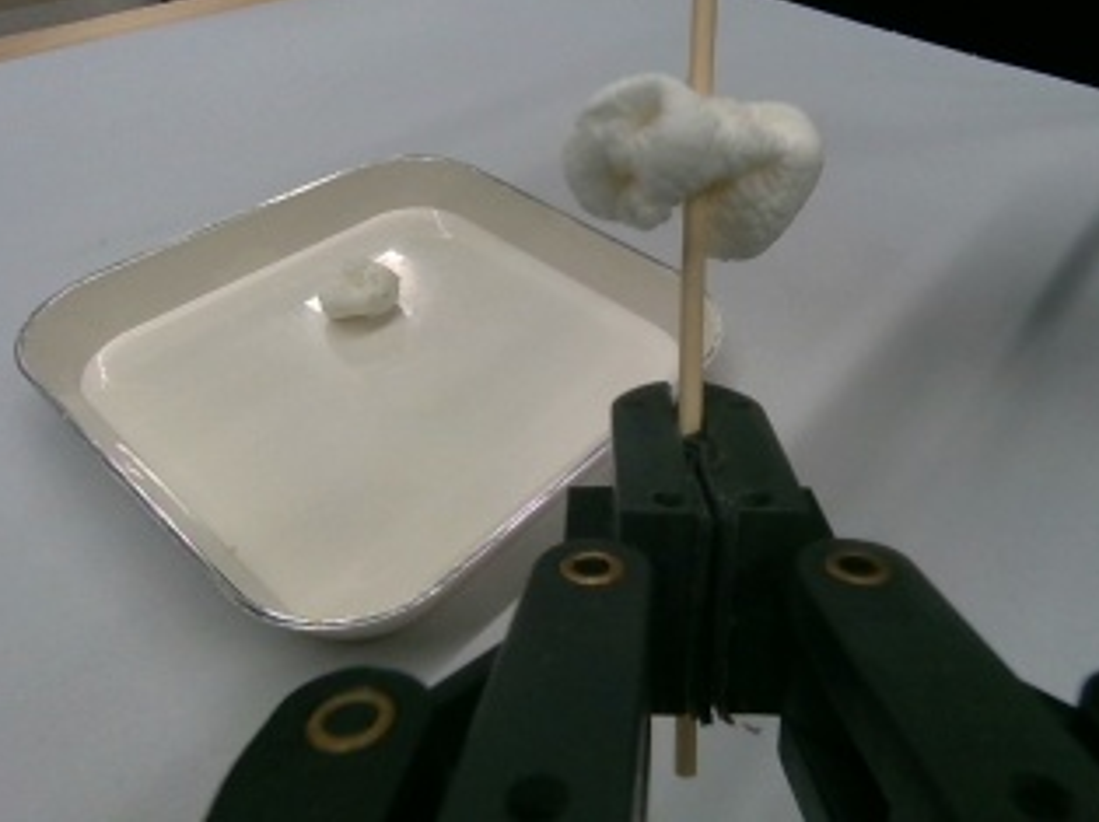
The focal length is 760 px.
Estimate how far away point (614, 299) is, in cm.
24.6
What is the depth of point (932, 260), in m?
0.281
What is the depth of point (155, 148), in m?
0.307
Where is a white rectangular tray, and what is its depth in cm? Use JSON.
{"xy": [341, 449], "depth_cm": 19.6}
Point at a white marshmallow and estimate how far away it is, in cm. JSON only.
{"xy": [666, 145], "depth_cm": 9.4}
